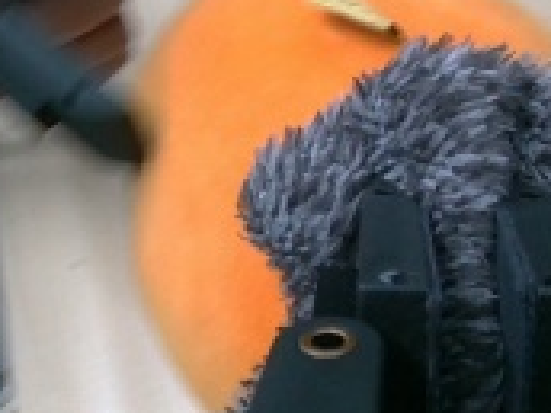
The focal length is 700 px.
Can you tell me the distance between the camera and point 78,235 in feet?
0.958

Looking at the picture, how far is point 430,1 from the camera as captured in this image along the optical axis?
0.487 ft

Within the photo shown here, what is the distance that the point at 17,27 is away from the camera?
0.155 meters

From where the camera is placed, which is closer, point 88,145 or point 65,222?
point 88,145

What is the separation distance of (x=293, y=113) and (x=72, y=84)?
4.7 centimetres

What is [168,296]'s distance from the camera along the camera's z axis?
0.432 ft

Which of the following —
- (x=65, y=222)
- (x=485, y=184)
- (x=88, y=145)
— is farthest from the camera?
(x=65, y=222)

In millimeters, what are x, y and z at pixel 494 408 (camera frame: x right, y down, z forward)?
(27, 25, 83)

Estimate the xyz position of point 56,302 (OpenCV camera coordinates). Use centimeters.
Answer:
(-7.8, 3.5, 27.0)

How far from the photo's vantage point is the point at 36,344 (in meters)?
0.259

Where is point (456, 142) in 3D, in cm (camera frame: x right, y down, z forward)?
(2.6, -0.9, 9.6)

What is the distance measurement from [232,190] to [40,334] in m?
0.163

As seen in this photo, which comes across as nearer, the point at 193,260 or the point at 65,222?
the point at 193,260

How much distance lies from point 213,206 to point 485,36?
0.220 ft

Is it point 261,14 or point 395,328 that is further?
point 261,14

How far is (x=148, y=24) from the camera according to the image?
1.300 ft

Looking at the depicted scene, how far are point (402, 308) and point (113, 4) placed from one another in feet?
0.572

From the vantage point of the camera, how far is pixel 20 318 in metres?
0.271

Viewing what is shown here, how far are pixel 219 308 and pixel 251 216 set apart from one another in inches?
0.84

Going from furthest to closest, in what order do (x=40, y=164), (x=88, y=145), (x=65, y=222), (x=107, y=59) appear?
1. (x=40, y=164)
2. (x=65, y=222)
3. (x=107, y=59)
4. (x=88, y=145)

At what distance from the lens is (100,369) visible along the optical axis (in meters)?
0.240

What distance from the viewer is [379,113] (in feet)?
0.344
